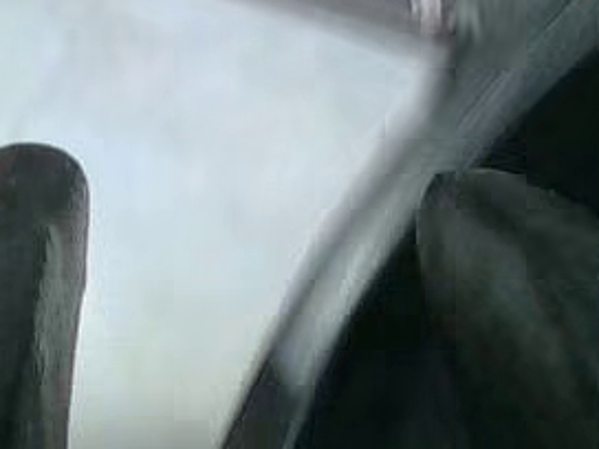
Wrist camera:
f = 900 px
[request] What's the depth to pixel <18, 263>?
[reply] 7.1cm.
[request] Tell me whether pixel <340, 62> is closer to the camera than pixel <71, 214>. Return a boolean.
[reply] False
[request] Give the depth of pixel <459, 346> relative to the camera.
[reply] 9.4cm.
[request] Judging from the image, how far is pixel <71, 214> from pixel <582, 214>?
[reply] 4.9cm.
